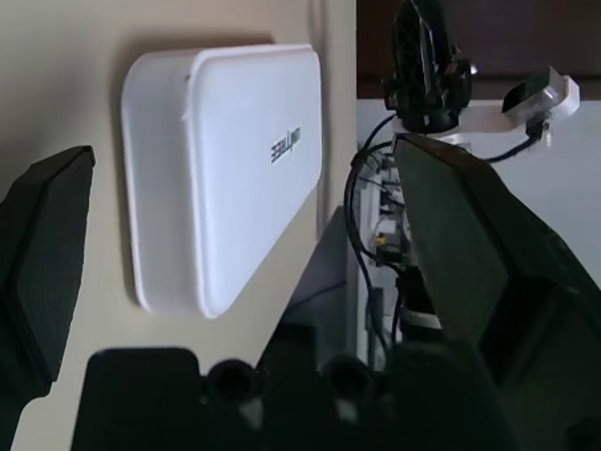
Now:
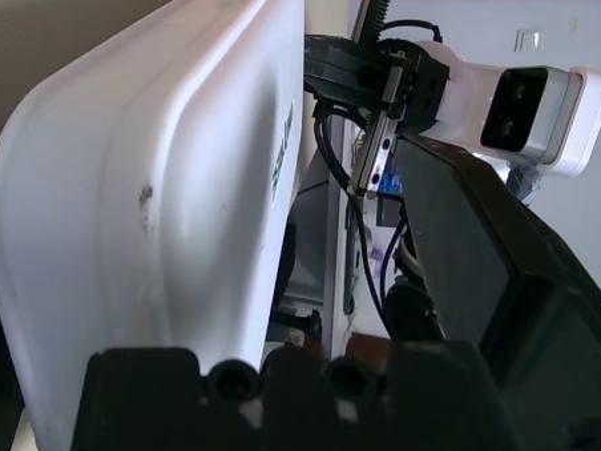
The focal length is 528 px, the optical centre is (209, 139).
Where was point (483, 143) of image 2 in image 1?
hidden
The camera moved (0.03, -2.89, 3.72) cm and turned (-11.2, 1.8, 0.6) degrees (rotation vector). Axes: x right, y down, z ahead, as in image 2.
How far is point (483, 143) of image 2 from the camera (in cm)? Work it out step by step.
In image 1: hidden, so can't triangulate
Depth ≈ 27.7 cm
